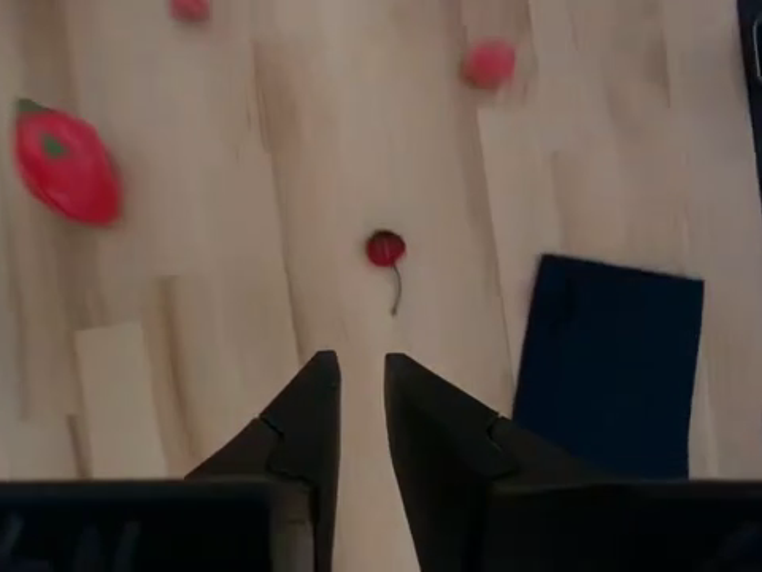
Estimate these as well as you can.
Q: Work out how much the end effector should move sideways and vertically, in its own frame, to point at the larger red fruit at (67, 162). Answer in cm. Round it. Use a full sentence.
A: The sideways and vertical offset from the gripper's axis to the larger red fruit at (67, 162) is 14cm left and 3cm up.
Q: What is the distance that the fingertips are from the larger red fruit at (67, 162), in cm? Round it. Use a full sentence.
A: The Euclidean distance from the gripper fingertips to the larger red fruit at (67, 162) is 23cm.
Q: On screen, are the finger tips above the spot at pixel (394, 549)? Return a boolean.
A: True.
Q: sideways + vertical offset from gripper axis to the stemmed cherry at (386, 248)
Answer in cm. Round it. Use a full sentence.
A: The sideways and vertical offset from the gripper's axis to the stemmed cherry at (386, 248) is 3cm right and 3cm down.
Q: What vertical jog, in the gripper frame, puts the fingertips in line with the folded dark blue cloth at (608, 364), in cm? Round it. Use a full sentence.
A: For the arm to point straight at the folded dark blue cloth at (608, 364), its up/down shift in the gripper's frame is 10cm down.
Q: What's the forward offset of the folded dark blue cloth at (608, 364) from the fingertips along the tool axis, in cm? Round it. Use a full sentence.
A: The along-axis distance from the fingertips to the folded dark blue cloth at (608, 364) works out to 20cm.
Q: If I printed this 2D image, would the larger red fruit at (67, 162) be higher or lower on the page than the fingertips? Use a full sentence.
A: In the 2D image, the larger red fruit at (67, 162) appears higher than the fingertips.
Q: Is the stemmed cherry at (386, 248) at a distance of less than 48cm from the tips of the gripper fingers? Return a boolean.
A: True
